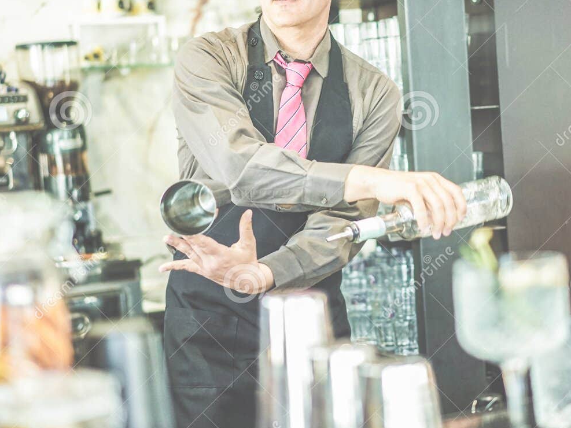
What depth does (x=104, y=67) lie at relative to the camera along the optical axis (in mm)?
3840

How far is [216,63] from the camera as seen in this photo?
2266 mm

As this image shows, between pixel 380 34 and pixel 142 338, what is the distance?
256 cm

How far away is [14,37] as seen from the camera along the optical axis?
3761mm

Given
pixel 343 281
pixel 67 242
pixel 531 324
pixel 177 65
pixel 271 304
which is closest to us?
pixel 271 304

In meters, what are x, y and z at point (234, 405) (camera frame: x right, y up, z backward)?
(-0.10, -0.39, -2.05)

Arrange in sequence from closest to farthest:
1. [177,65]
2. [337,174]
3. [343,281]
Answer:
[337,174]
[177,65]
[343,281]

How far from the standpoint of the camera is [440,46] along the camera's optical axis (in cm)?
297

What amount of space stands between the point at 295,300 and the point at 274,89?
1.51 meters

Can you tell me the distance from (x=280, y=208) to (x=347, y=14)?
163 cm

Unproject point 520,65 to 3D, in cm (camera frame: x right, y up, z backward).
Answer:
(71, 45, -300)

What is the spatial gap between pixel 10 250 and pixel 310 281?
1597 millimetres

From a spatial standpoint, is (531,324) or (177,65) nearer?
(531,324)

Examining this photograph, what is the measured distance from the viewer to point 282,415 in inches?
34.4

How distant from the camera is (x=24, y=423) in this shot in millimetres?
577

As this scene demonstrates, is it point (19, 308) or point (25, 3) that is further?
point (25, 3)

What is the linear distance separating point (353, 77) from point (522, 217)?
0.89 meters

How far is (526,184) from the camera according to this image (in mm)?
3014

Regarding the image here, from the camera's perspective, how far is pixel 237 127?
79.0 inches

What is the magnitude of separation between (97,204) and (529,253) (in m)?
1.73

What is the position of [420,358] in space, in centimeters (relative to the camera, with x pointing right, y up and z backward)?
(11, -11, -78)

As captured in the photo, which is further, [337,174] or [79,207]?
[79,207]

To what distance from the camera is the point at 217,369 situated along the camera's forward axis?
2.20m
